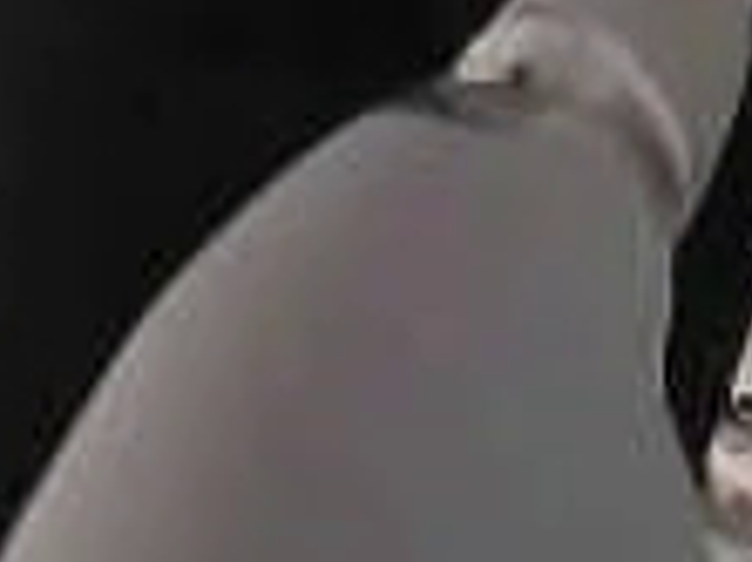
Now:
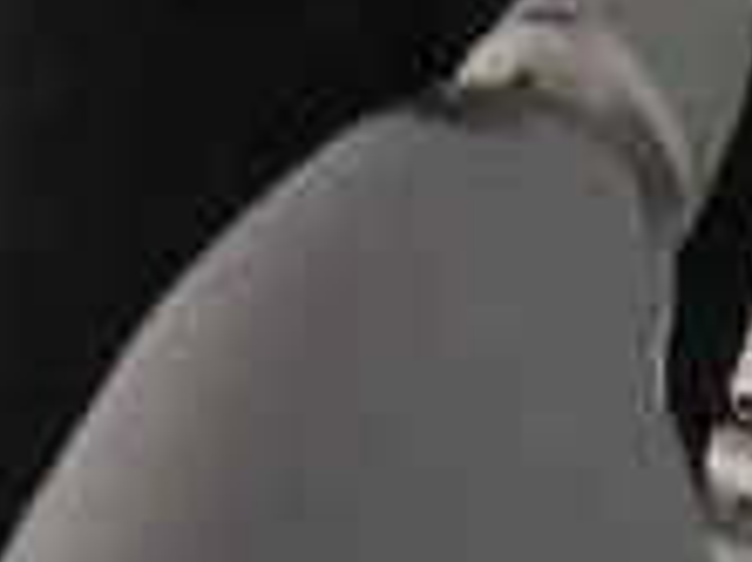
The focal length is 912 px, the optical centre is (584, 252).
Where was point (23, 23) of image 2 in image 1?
[5, 76]
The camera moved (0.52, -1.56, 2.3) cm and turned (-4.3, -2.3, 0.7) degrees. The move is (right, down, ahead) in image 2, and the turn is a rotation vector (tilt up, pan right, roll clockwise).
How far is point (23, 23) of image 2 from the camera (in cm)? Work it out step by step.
Match in image 1: (5, 76)
Lens distortion: too large to triangulate
Estimated depth ~ 95.8 cm
